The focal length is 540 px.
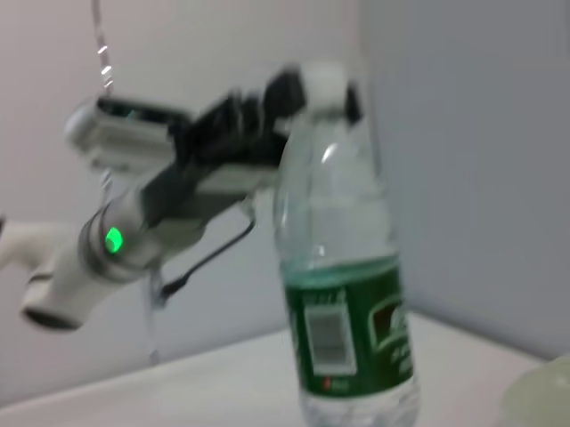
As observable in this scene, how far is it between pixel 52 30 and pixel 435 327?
65.2cm

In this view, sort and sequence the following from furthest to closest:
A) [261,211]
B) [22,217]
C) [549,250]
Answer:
1. [261,211]
2. [22,217]
3. [549,250]

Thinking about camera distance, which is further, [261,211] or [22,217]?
[261,211]

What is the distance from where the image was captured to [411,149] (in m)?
0.797

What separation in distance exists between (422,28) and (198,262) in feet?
1.487

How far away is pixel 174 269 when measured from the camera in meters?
0.787

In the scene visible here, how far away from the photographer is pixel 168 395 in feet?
2.185

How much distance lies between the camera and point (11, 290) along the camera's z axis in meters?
0.714

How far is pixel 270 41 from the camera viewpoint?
2.660 ft

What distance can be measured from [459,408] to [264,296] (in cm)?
38.2

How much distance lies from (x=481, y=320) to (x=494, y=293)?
0.054 metres

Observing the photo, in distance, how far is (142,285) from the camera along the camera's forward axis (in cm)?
77.4

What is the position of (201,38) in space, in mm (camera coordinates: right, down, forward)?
(-127, -251, 774)

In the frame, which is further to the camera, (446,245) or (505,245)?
(446,245)

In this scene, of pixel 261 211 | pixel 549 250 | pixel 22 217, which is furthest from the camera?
pixel 261 211

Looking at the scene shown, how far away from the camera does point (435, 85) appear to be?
2.356ft

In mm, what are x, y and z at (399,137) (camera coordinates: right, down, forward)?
(164, -117, 820)

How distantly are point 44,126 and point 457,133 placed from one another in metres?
0.537

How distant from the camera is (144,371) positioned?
0.762 m

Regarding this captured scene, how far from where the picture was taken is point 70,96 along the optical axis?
0.720m

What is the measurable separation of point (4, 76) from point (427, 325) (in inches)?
25.92

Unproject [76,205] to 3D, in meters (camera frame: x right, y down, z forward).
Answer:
(-0.290, -0.013, 0.733)

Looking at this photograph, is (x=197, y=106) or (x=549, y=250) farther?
(x=197, y=106)
